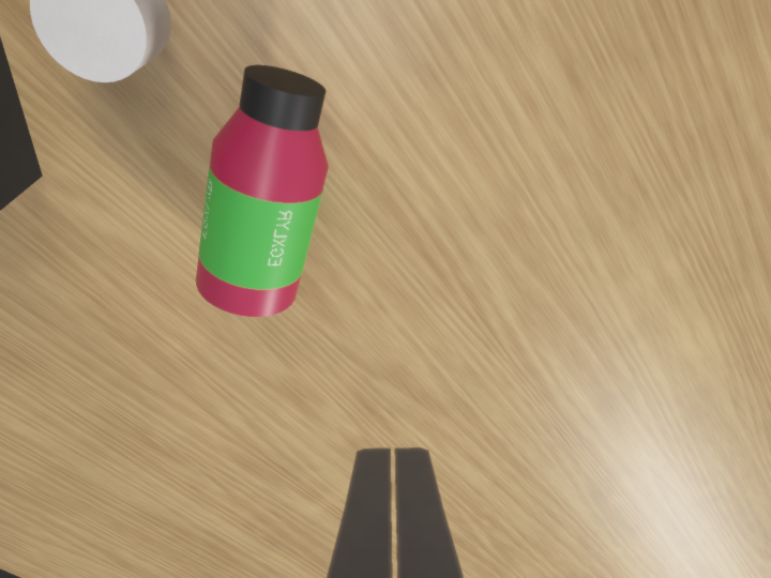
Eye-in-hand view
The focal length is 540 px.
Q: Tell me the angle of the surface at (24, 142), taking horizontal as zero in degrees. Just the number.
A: 90
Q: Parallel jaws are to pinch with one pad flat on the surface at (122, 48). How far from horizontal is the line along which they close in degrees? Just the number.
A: 90
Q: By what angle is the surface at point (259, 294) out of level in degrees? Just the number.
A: 18
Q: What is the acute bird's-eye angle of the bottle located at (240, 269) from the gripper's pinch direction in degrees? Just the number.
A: 72
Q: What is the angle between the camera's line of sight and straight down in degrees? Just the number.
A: 35
